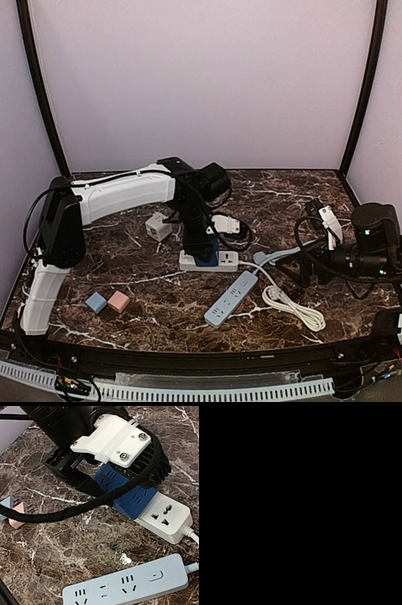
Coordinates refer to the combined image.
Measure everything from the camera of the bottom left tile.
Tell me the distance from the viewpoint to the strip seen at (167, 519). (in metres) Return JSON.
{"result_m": 0.298}
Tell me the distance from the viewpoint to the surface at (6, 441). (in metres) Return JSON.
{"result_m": 0.761}
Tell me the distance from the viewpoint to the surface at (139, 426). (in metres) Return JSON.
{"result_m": 0.203}
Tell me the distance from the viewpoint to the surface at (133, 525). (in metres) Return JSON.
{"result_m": 0.360}
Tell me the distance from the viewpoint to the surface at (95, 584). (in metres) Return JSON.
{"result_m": 0.302}
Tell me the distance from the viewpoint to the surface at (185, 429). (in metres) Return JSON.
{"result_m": 0.430}
